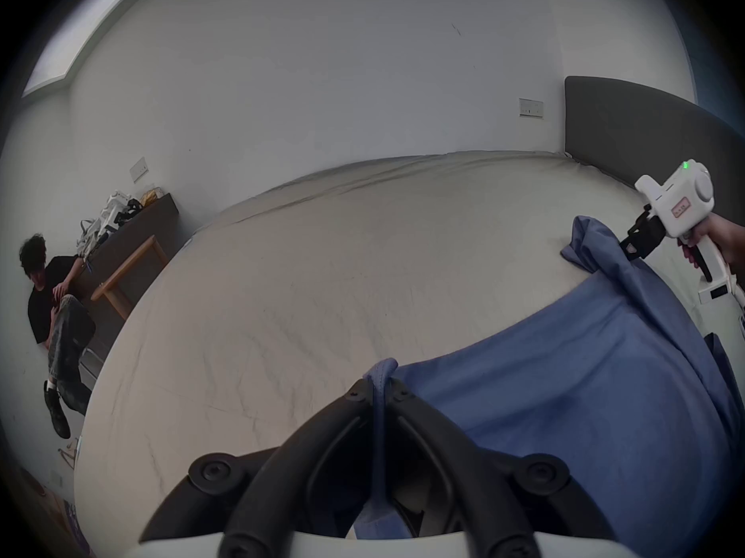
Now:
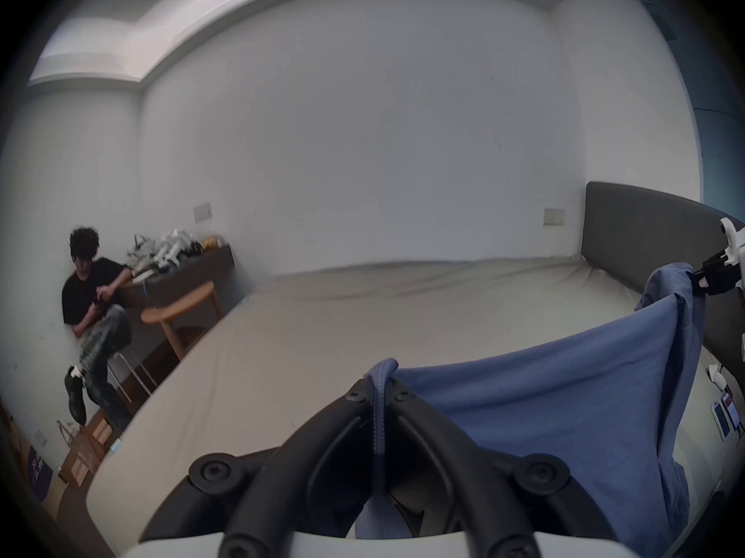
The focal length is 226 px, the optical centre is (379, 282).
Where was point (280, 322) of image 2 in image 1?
[216, 248]
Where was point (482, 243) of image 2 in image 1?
[451, 133]
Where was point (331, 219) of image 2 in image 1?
[270, 130]
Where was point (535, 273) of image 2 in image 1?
[517, 161]
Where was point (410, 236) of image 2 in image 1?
[364, 132]
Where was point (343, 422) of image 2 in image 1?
on the gripper
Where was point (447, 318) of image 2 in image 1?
[415, 199]
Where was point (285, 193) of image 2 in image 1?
[216, 117]
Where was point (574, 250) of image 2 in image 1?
[558, 147]
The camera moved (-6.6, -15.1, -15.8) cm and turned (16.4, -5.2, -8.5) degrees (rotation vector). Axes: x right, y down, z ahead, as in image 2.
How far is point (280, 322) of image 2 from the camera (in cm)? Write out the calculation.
Same point in image 1: (216, 248)
Lens distortion: too large to triangulate
Depth by eye ≈ 79.7 cm
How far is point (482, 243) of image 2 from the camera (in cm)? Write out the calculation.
Same point in image 1: (451, 133)
Lens distortion: too large to triangulate
Depth by eye ≈ 115.9 cm
